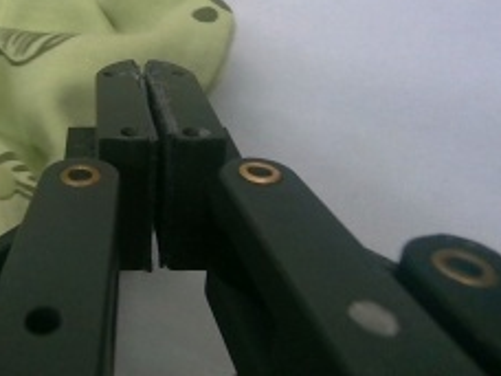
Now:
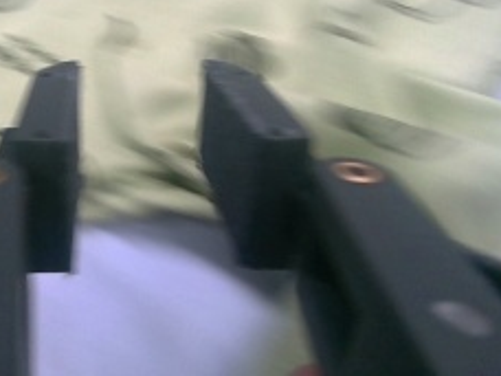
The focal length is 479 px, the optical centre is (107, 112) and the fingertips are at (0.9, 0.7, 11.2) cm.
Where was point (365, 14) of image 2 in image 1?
out of view
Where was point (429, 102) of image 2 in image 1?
[121, 2]
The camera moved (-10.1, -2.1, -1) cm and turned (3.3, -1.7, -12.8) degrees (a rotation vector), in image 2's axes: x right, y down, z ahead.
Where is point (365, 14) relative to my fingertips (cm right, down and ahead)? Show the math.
Match in image 1: out of view, so can't triangulate
Estimated depth ≈ 21.6 cm
Right of the camera ≈ 11.8 cm
Down from the camera ≈ -4.4 cm
From the fingertips = (right, down, depth) − fingertips = (11.8, -4.4, 21.6) − (0.9, 0.7, 11.2) = (10.9, -5.1, 10.4) cm
Between the fingers? no
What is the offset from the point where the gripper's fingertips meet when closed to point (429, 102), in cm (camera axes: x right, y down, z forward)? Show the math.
Match in image 1: (121, 2)
Lens distortion: small
With the camera's turn undone = (121, 2) rotated by (-3.3, 1.7, 12.8) degrees = (156, 38)
Disparity in x = 156 − 429 = -273 px
Pixels from centre = 156 − 107 = 49 px
Depth = (focal length × move right − pixels from centre × move ahead) / disparity = (479 × (-10.1) − 49 × (-1)) / (-273) = (-4837.9 − (-49)) / (-273) = -4788.9 / (-273) = 17.5 cm
Right of the camera = (x − centre x) × depth / focal length = (429 − 107) × 17.5 / 479 = 11.8 cm
Down from the camera = (y − centre y) × depth / focal length = (102 − 112) × 17.5 / 479 = -0.4 cm
From the fingertips = (right, down, depth) − fingertips = (11.8, -0.4, 17.5) − (0.9, 0.7, 11.2) = (10.9, -1.1, 6.3) cm
Between the fingers? no
